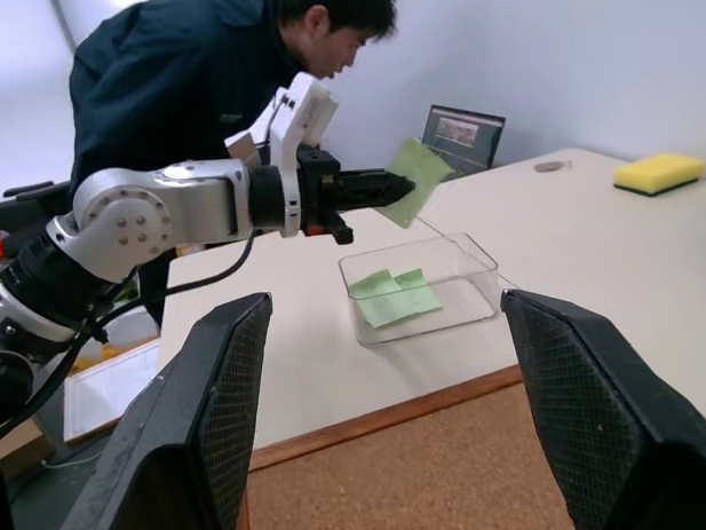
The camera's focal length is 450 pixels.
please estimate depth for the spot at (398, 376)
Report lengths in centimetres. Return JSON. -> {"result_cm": 39}
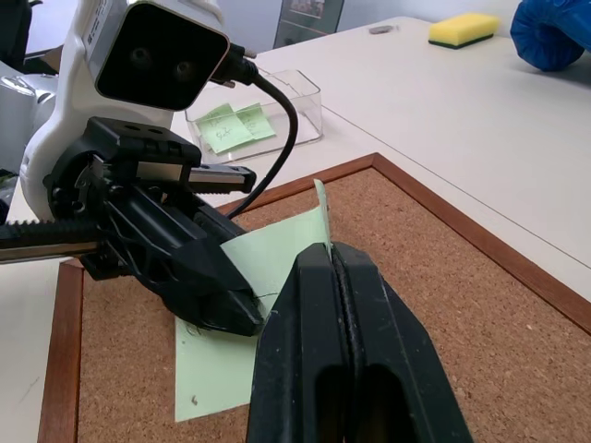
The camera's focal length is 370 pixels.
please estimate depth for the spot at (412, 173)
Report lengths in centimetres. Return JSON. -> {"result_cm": 34}
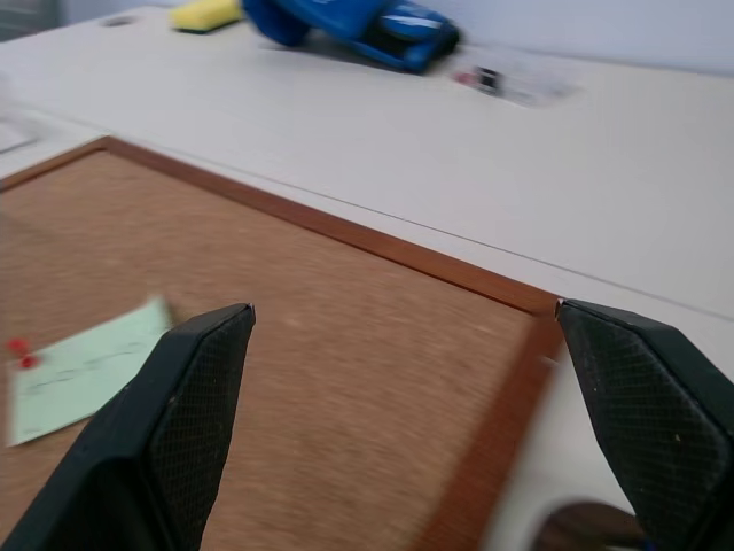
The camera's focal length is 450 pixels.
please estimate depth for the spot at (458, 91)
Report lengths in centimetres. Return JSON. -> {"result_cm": 45}
